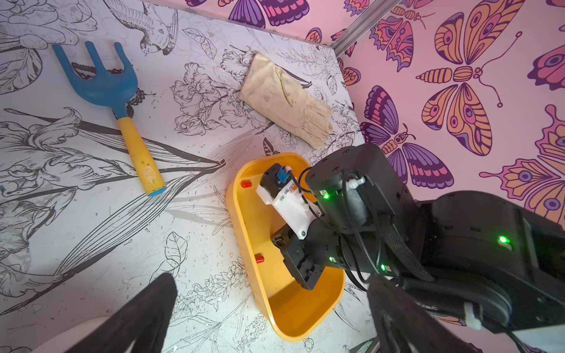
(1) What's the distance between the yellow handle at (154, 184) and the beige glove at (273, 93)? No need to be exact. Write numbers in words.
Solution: Two hundred ninety-nine millimetres
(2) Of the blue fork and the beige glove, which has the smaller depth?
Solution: The blue fork
